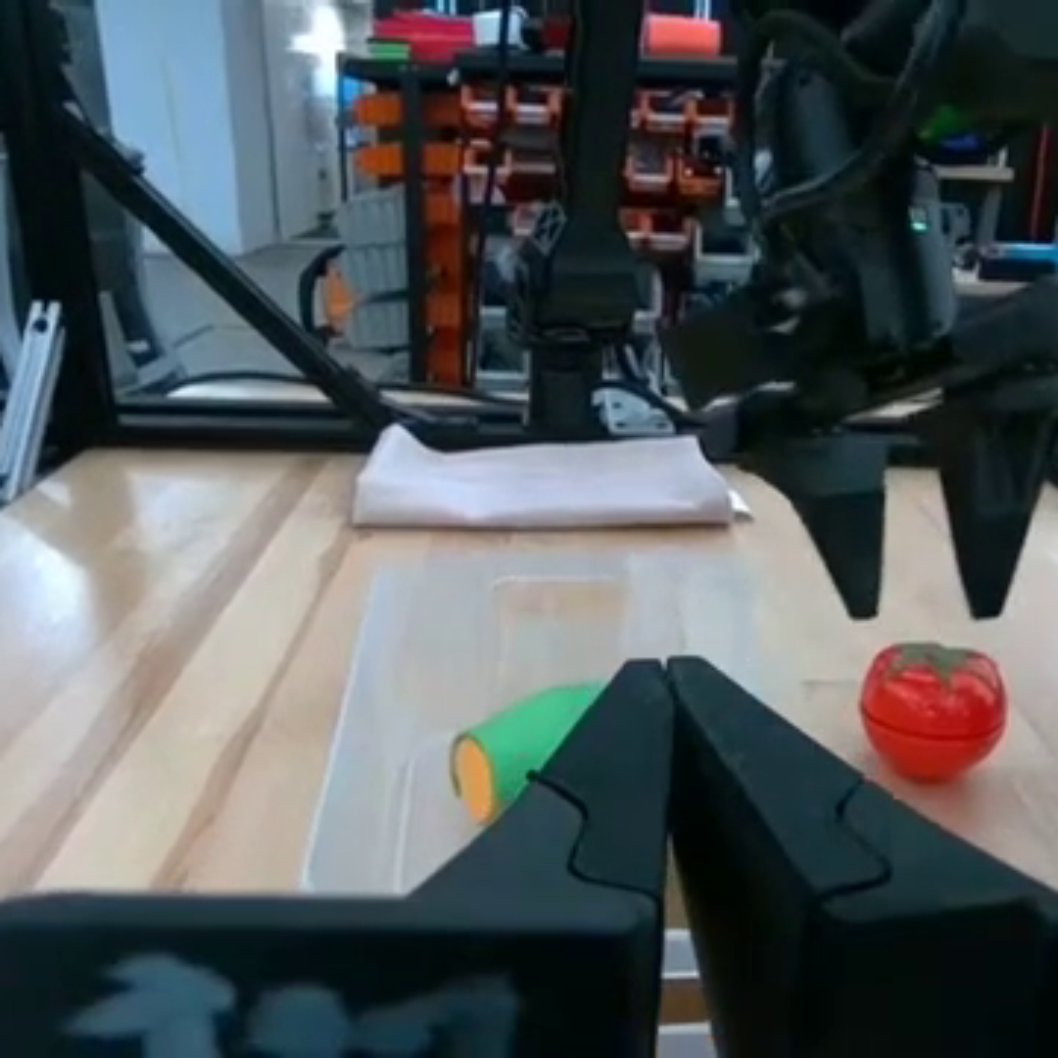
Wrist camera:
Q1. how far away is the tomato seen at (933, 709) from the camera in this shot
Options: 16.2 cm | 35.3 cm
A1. 35.3 cm

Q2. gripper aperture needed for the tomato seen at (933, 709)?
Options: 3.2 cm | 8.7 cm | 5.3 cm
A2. 5.3 cm

